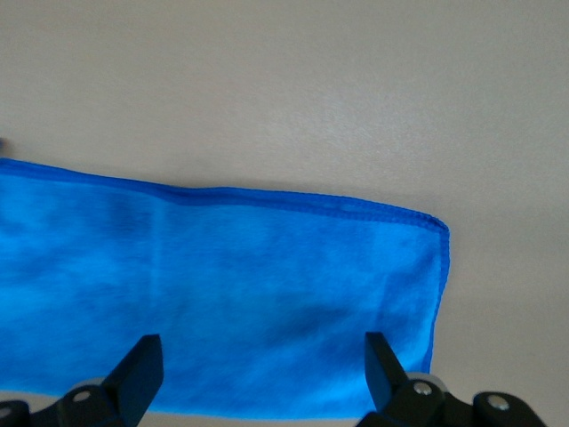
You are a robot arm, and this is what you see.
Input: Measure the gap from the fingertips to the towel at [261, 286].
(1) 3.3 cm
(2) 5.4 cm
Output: 2
